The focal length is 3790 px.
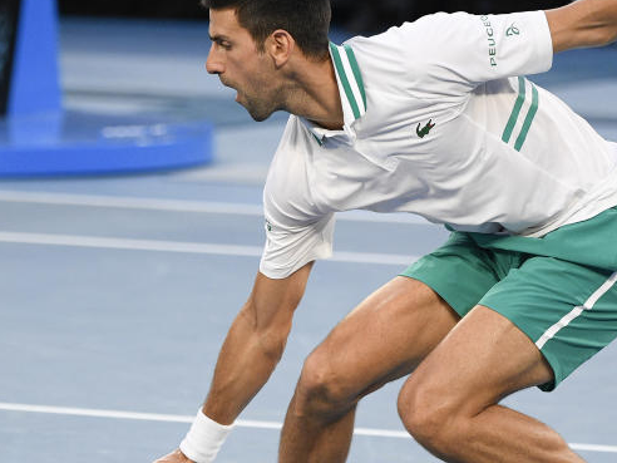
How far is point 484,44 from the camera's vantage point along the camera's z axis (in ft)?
23.3

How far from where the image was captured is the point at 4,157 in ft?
60.9

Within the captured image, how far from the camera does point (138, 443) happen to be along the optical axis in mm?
9893

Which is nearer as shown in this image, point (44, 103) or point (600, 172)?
point (600, 172)

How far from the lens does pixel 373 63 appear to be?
23.3 ft

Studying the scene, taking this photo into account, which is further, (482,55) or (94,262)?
(94,262)

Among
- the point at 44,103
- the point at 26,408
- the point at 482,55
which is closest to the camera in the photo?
the point at 482,55

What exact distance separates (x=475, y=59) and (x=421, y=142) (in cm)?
19

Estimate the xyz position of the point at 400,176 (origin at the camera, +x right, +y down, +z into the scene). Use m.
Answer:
(0.18, -0.11, 7.26)

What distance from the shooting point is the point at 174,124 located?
67.1ft

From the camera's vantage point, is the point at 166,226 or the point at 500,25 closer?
the point at 500,25

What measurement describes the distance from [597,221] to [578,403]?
3.53 meters

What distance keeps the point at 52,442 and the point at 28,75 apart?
11.1m

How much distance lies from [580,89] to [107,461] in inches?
689

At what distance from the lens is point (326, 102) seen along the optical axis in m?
7.10

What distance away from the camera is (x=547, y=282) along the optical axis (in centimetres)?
728

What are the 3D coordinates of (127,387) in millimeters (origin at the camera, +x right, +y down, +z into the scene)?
(-530, 455, 11074)

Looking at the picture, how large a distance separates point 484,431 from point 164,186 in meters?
11.6

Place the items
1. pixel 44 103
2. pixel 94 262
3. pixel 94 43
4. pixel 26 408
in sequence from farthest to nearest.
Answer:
pixel 94 43 > pixel 44 103 > pixel 94 262 > pixel 26 408

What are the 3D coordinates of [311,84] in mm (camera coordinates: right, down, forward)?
(6, -273, 7058)

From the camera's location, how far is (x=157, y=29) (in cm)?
3555

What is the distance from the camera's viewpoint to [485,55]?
7.10m

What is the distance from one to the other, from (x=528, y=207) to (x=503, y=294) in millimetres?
189
